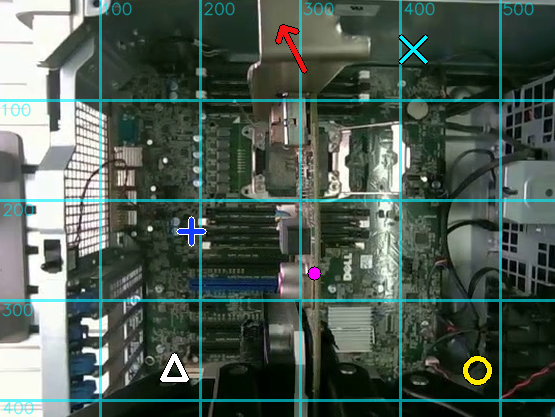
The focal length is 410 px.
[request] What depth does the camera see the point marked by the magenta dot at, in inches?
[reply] 5 inches
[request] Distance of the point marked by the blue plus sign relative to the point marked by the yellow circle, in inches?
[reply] 12 inches
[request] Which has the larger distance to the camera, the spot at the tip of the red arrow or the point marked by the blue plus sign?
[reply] the point marked by the blue plus sign
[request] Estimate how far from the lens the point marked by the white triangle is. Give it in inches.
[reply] 15 inches
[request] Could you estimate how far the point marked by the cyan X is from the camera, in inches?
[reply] 14 inches
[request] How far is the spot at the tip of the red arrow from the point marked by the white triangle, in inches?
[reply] 14 inches
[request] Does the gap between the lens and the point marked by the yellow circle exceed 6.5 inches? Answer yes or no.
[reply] yes
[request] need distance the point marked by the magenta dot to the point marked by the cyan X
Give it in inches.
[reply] 11 inches
